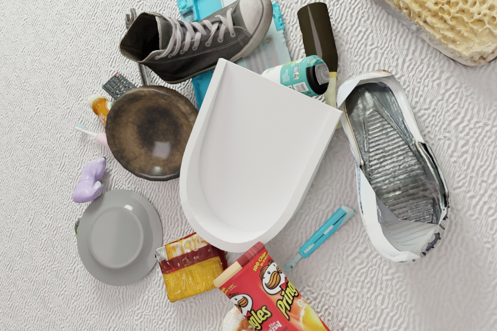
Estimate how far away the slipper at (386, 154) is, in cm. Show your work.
Edge pixels: (376, 71), (415, 261)
True size across the view ≈ 25.6 cm
Apparent size = √((415 - 376)² + (261 - 71)²) = 194 px
Focal length ≈ 420 px
Depth = focal length × true size / apparent size = 420 × 25.6 / 194 = 55.4 cm
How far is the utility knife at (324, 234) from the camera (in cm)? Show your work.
Edge pixels: (284, 268), (351, 208)
True size across the view ≈ 13.2 cm
Apparent size = √((351 - 284)² + (268 - 208)²) = 90 px
Depth = focal length × true size / apparent size = 420 × 13.2 / 90 = 61.6 cm
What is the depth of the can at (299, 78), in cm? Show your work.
Edge pixels: (266, 78), (323, 60)
True size across the view ≈ 8.6 cm
Apparent size = √((323 - 266)² + (78 - 60)²) = 60 px
Depth = focal length × true size / apparent size = 420 × 8.6 / 60 = 60.2 cm
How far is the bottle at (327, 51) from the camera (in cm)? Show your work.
Edge pixels: (312, 3), (334, 107)
True size across the view ≈ 15.8 cm
Apparent size = √((334 - 312)² + (107 - 3)²) = 106 px
Depth = focal length × true size / apparent size = 420 × 15.8 / 106 = 62.6 cm
